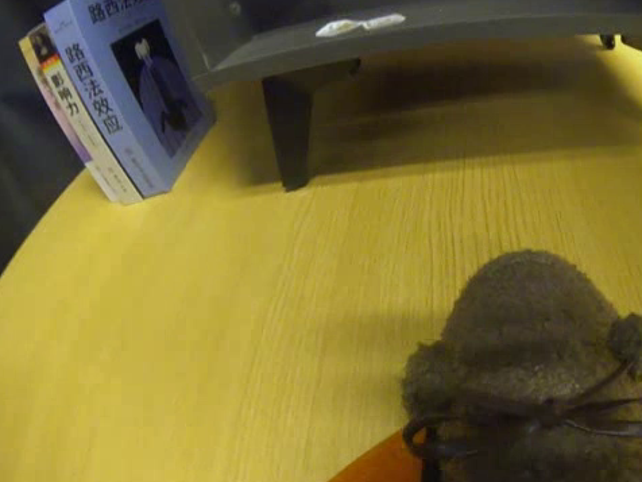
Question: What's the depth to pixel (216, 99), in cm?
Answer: 61.0 centimetres

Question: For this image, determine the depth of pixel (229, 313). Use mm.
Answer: 277 millimetres

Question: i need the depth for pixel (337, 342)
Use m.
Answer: 0.230 metres

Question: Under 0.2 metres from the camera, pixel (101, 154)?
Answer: No

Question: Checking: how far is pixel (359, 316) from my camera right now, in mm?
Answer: 237 millimetres

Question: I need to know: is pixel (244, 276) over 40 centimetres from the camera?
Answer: No

